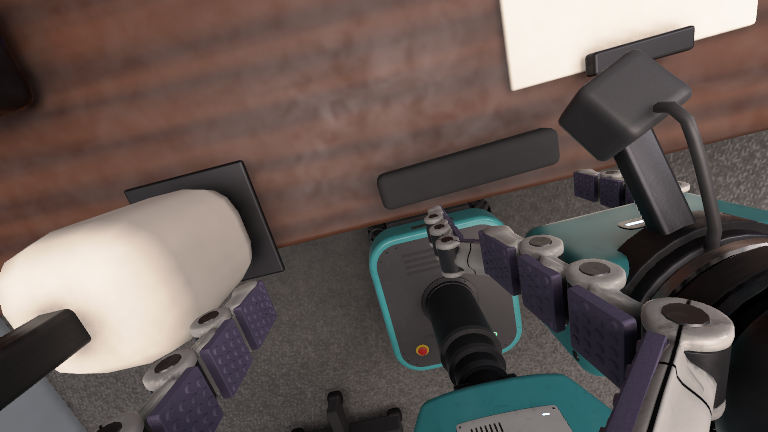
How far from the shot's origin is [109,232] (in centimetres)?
22.5

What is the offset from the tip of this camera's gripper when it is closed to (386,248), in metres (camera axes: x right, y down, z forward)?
(0.009, 0.077, 0.819)

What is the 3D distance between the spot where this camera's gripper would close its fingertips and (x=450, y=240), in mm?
59

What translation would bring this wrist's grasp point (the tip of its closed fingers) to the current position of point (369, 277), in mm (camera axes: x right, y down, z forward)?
(-60, 231, 1116)

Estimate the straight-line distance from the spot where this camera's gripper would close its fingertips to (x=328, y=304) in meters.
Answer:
1.23

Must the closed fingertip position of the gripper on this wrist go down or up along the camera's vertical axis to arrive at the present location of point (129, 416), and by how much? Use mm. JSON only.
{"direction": "down", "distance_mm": 26}

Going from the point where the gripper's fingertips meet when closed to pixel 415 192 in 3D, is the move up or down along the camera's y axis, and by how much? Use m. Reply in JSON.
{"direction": "up", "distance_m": 0.056}

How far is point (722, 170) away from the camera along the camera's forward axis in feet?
3.80

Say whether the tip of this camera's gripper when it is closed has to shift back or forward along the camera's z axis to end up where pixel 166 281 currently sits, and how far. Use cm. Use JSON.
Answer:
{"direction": "forward", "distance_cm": 9.2}

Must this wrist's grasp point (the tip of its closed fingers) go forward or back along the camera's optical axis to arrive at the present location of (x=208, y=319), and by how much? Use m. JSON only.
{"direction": "back", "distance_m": 0.028}

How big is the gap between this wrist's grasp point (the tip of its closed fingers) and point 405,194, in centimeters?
22.3

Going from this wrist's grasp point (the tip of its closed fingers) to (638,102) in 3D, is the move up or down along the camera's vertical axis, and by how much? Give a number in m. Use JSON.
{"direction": "up", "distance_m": 0.063}

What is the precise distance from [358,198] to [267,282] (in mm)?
1020

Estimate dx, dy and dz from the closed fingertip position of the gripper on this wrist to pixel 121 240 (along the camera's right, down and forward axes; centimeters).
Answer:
(-19.5, -0.9, 7.7)

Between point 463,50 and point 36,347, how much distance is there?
0.44m

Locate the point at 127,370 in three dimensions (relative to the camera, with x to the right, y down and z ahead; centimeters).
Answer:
(-117.7, 70.9, 137.9)

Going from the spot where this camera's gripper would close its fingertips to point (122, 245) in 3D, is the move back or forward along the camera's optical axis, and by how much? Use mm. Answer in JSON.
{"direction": "forward", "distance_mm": 75}

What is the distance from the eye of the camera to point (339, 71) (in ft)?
1.15

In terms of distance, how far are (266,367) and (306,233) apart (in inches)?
50.05

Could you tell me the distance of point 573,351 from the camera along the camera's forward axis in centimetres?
12.5
